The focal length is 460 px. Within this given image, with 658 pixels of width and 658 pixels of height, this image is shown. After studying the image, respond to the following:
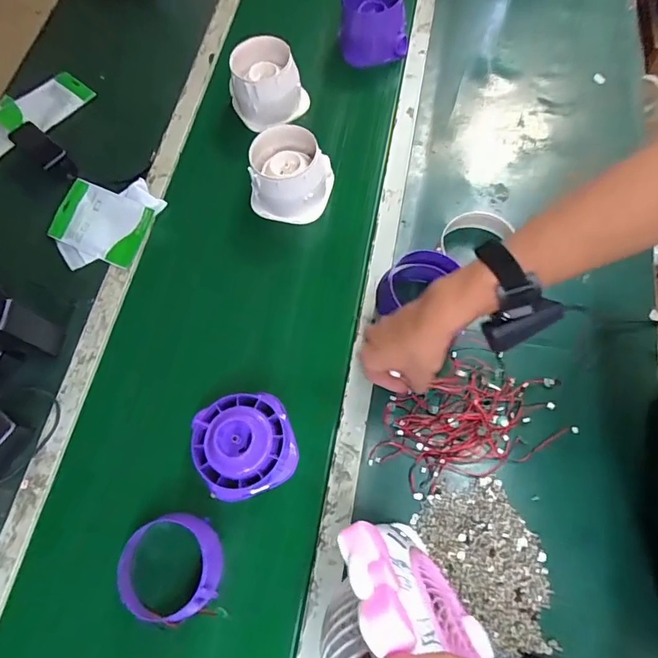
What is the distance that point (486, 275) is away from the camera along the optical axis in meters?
0.396

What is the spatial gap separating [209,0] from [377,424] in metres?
1.133

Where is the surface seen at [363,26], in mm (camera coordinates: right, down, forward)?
(66, -579, 885)

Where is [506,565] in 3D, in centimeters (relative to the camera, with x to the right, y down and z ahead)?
(21.6, 28.7, 56.1)

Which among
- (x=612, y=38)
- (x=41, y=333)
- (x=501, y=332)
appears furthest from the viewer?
(x=612, y=38)

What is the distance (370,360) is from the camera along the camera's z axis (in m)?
0.478

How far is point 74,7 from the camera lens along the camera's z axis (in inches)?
45.03

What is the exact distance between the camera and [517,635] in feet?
1.789

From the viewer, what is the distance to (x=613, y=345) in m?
0.669

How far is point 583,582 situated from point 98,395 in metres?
0.729

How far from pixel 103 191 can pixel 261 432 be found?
0.520 meters

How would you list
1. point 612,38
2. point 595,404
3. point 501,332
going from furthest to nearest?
point 612,38 → point 595,404 → point 501,332

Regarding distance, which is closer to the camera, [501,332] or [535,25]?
[501,332]

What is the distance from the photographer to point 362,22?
0.879 metres

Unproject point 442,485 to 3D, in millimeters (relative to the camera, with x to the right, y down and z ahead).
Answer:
(152, 209, 618)

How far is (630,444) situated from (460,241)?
38.4 centimetres

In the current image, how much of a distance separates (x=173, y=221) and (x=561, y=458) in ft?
2.475

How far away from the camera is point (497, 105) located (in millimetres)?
854

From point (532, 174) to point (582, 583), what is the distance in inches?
25.03

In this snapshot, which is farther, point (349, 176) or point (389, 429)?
point (349, 176)

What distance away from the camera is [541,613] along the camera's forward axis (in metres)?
0.555

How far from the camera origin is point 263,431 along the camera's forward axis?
24.84 inches

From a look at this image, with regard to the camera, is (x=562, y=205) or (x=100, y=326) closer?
(x=562, y=205)
